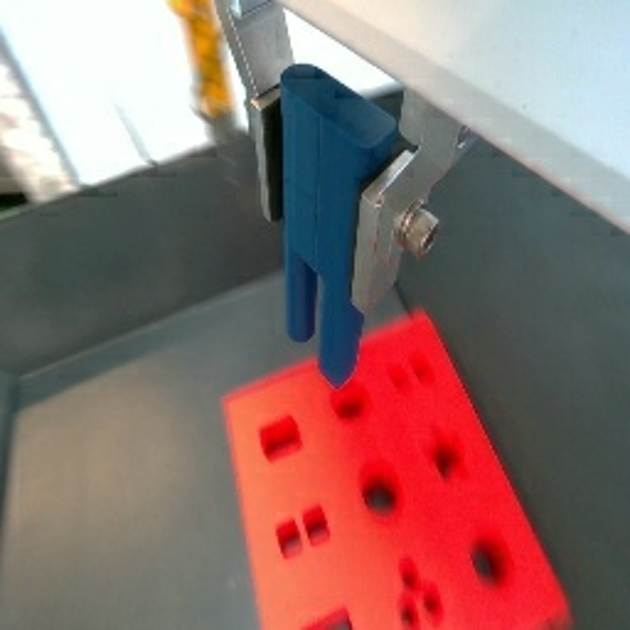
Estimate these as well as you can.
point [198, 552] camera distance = 14.9in.
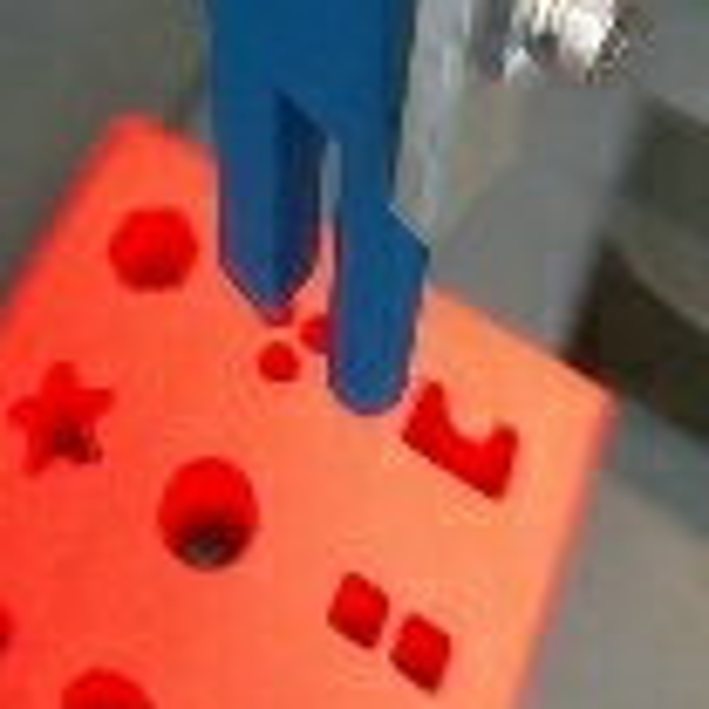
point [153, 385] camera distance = 16.7in.
